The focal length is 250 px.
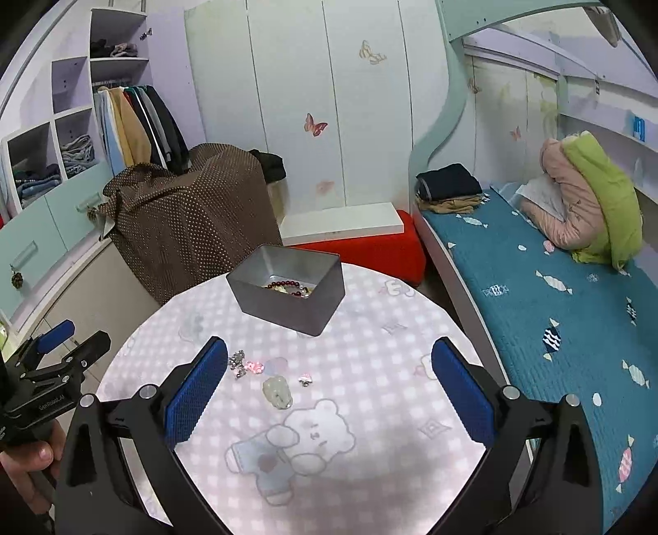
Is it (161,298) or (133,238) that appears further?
(161,298)

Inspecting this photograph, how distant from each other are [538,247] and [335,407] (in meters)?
1.093

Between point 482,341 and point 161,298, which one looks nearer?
point 482,341

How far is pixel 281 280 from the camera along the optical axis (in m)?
0.429

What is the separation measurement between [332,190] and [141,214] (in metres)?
1.010

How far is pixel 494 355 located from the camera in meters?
0.549

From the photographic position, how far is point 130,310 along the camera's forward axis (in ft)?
2.517

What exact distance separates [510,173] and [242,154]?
1538mm

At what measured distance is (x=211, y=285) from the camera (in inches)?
17.65

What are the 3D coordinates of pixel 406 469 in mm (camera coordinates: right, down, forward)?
(71, 182, 168)

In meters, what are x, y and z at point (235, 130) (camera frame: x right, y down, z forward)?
(-0.512, -0.756, 1.183)

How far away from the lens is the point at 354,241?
3.925ft

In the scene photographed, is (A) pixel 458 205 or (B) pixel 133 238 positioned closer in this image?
(B) pixel 133 238

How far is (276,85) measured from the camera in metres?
1.048

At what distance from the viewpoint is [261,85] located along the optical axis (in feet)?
3.421

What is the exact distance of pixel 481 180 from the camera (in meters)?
1.280

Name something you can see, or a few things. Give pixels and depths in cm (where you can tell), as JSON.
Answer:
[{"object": "pale jade-like pendant", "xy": [278, 391], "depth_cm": 25.4}, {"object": "small pink stud", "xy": [305, 380], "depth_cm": 26.8}, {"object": "dark red bead bracelet", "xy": [284, 285]}]

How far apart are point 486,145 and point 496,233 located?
2.075 ft
